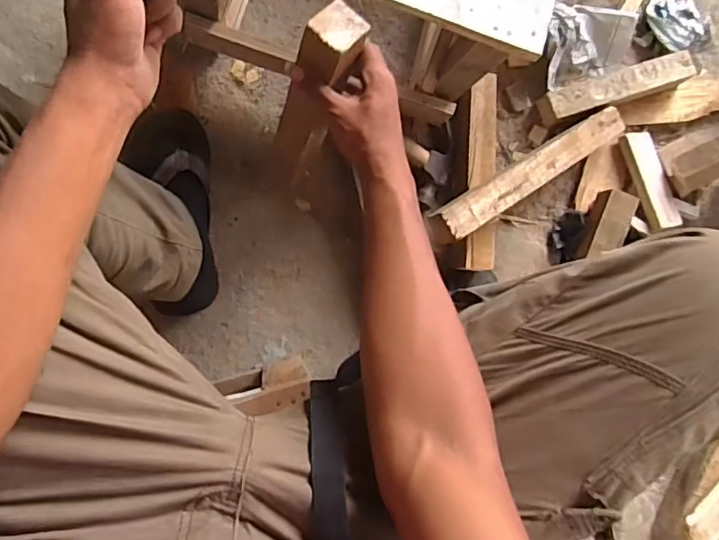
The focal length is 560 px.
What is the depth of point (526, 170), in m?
0.76
